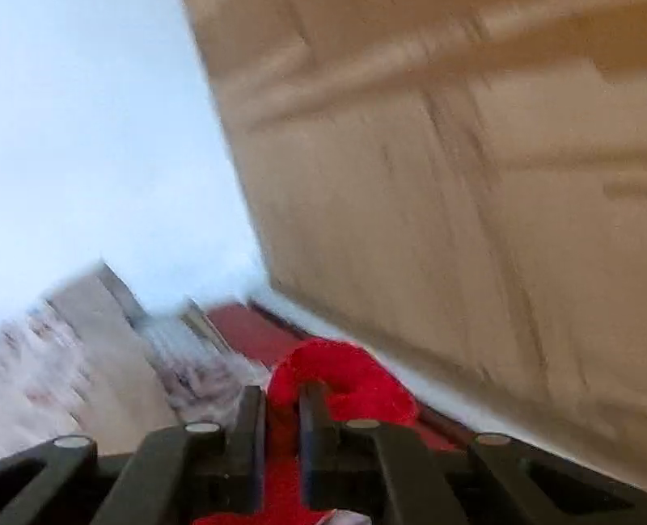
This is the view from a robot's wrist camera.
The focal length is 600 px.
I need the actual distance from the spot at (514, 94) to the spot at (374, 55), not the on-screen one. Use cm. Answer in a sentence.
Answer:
The segment joining the spot at (514, 94) and the spot at (374, 55) has a length of 24.1 cm.
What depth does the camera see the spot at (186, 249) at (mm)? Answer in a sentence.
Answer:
The spot at (186, 249) has a depth from the camera of 1400 mm.
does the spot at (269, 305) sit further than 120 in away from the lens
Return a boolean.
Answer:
false
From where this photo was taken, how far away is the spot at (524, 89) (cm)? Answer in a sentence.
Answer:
The spot at (524, 89) is at a depth of 47.3 cm.
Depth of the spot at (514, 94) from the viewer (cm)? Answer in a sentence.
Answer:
Measured from the camera, the spot at (514, 94) is 48.8 cm away.
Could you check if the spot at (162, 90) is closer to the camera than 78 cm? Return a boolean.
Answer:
false
